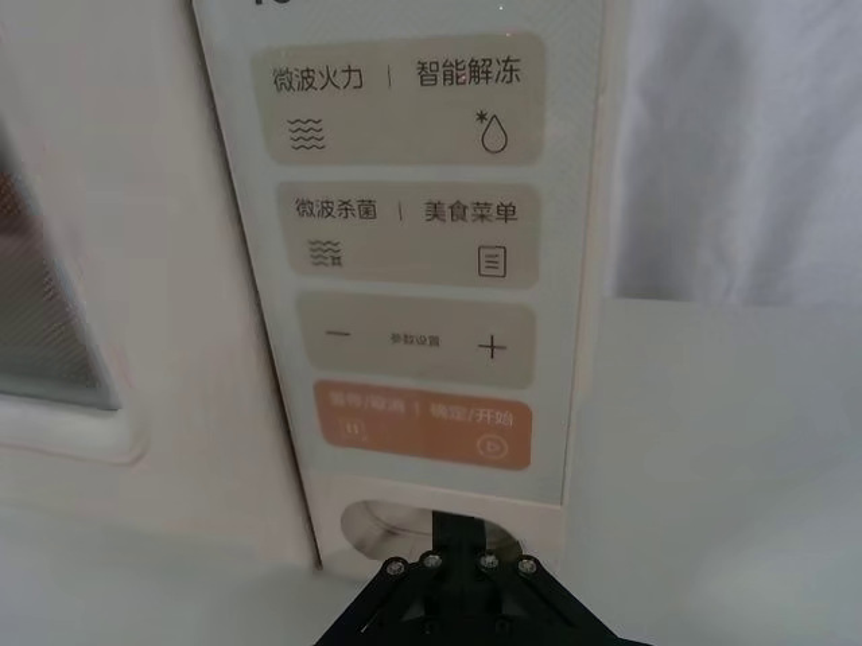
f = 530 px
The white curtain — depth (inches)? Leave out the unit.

15.9

